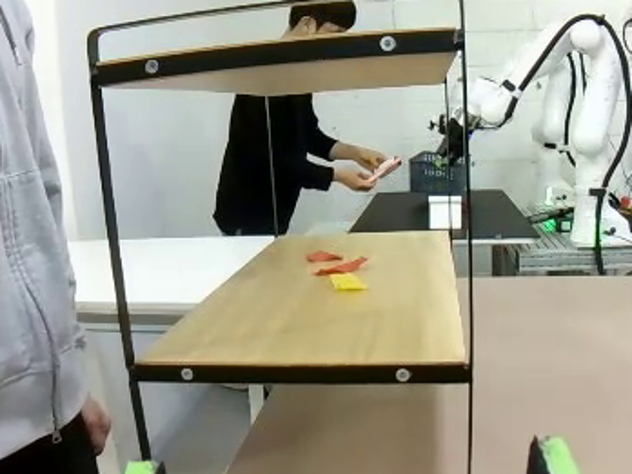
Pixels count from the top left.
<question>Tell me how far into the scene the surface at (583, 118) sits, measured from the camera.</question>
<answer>1909 millimetres</answer>
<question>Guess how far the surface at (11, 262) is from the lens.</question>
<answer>570 millimetres</answer>
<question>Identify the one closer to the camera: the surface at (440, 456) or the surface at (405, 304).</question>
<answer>the surface at (405, 304)</answer>
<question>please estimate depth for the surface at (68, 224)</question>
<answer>1951 millimetres</answer>
